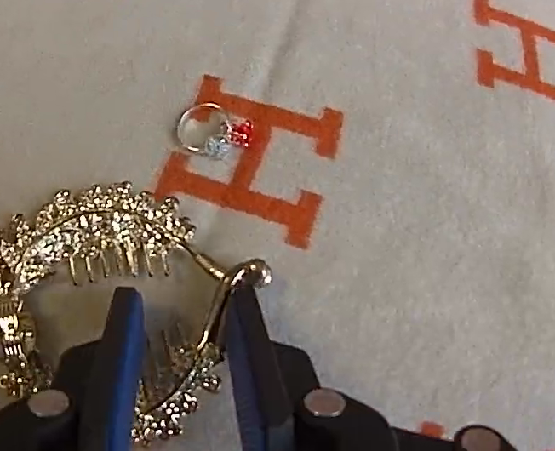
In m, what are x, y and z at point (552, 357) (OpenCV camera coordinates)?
(0.079, 0.038, 0.130)

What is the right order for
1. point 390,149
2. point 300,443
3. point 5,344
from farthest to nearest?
point 390,149, point 5,344, point 300,443

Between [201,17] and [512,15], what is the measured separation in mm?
117

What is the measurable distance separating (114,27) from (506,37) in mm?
141

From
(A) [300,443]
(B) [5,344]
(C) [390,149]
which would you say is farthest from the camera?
(C) [390,149]

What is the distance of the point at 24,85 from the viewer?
0.507 feet

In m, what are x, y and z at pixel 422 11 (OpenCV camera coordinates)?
(0.054, -0.074, 0.170)

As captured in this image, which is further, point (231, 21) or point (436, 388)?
point (231, 21)

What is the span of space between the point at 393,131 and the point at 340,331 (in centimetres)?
6.1

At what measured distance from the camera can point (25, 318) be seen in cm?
12.8

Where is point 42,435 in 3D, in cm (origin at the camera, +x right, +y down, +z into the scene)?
(-3.4, 3.3, 6.8)

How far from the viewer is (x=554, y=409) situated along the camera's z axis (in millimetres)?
125

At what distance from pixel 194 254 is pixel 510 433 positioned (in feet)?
0.327

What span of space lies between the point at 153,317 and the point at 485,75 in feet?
0.425

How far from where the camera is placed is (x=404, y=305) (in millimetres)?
134

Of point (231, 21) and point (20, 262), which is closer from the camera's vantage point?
point (20, 262)

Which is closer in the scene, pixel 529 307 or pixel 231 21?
pixel 529 307

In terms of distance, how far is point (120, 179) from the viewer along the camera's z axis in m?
0.144

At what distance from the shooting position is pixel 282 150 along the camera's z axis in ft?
0.488

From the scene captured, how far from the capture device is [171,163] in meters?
0.146

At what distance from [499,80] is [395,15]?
0.140ft

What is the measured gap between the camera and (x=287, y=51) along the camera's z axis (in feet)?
0.530

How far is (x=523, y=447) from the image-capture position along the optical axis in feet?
0.398
